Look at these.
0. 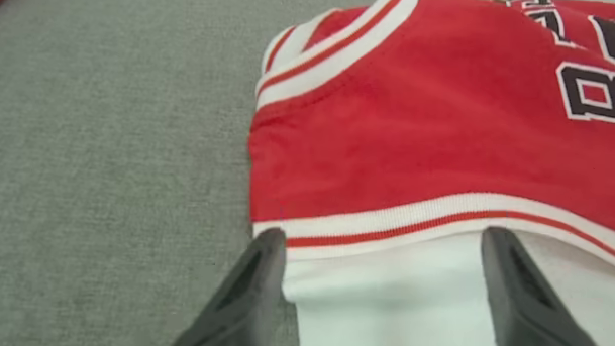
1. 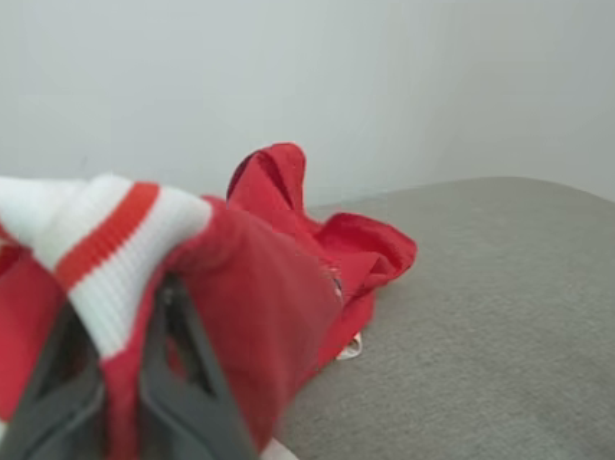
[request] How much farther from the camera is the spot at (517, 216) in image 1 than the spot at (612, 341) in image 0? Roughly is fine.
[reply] 517 mm
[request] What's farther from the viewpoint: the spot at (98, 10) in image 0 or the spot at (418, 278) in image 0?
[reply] the spot at (98, 10) in image 0
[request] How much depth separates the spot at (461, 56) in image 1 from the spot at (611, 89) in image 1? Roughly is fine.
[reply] 176 mm
